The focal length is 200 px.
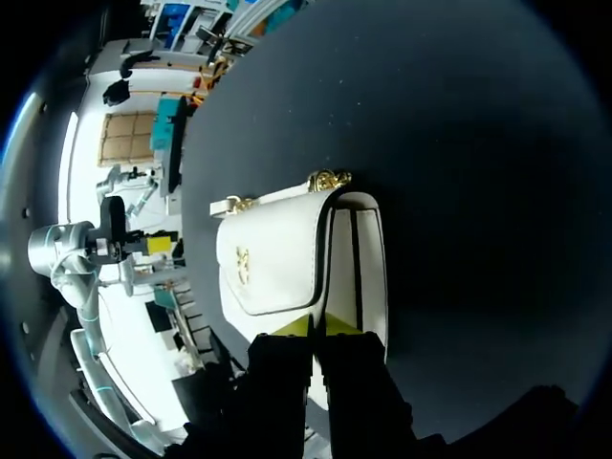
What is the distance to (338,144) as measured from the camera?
0.15 meters

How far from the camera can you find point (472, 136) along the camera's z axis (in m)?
0.09

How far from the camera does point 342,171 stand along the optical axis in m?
0.15

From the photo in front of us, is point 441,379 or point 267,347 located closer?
point 267,347

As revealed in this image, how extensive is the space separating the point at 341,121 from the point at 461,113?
0.10 meters

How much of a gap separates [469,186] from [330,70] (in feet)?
0.54

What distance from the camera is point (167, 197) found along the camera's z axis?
216.4 centimetres

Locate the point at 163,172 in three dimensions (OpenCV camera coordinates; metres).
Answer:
(-1.329, -0.565, 1.313)

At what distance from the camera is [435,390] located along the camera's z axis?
109mm

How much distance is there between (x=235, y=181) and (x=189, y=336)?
5.861ft

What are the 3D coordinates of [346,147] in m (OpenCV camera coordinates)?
(0.024, -0.072, 0.150)

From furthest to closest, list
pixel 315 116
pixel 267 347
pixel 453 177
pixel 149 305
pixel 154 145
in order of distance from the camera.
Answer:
pixel 149 305 > pixel 154 145 > pixel 315 116 > pixel 453 177 > pixel 267 347

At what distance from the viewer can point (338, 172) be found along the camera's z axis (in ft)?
0.52

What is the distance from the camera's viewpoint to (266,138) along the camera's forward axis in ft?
0.73

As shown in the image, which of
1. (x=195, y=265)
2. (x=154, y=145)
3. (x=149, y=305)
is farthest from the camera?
(x=149, y=305)

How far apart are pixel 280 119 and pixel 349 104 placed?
0.10 meters

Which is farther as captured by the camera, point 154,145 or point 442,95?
point 154,145

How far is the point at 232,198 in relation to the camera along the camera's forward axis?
27.0cm

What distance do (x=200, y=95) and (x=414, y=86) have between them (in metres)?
3.58

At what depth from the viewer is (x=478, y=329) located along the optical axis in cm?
9.2

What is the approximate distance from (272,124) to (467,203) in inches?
8.66

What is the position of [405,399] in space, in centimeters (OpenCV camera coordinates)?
(8.1, 14.7, 12.8)
